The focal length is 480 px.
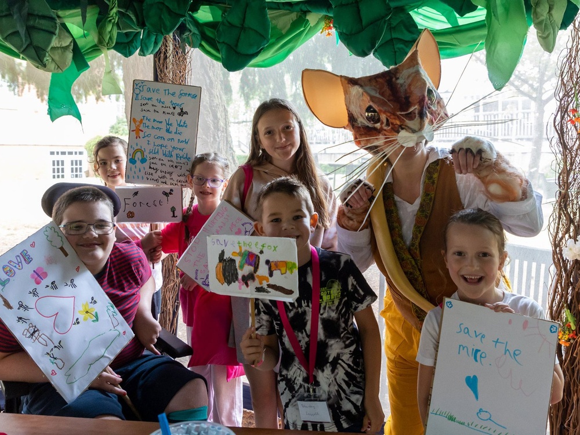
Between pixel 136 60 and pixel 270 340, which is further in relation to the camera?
pixel 136 60

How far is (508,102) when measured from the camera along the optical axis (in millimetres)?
2703

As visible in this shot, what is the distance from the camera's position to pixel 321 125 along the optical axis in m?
3.23

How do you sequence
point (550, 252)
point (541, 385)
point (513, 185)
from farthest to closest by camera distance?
point (550, 252), point (513, 185), point (541, 385)

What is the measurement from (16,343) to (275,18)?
1.67m

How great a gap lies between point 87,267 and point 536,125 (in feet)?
7.81

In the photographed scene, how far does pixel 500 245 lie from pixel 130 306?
133cm

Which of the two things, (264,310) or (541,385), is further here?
(264,310)

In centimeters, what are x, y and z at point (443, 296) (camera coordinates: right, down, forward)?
(50, 26, 157)

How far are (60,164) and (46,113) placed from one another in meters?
0.40

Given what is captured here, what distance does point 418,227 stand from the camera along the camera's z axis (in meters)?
1.55

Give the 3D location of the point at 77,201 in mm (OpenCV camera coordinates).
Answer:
(-751, -56, 1683)

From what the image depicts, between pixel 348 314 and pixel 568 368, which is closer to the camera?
pixel 348 314

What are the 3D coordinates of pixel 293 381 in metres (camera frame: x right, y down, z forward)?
(0.01, 0.53, 1.53)

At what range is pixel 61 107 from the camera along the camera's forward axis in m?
2.10

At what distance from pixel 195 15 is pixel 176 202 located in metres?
0.88

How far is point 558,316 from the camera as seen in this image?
2.21 metres

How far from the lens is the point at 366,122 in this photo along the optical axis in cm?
142

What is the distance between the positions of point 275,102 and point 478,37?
97 centimetres

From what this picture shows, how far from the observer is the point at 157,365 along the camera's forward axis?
5.81 ft

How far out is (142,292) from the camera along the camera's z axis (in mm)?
1946

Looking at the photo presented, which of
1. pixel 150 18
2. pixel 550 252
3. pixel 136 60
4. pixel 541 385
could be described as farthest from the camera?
pixel 136 60

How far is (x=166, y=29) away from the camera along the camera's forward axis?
194 centimetres
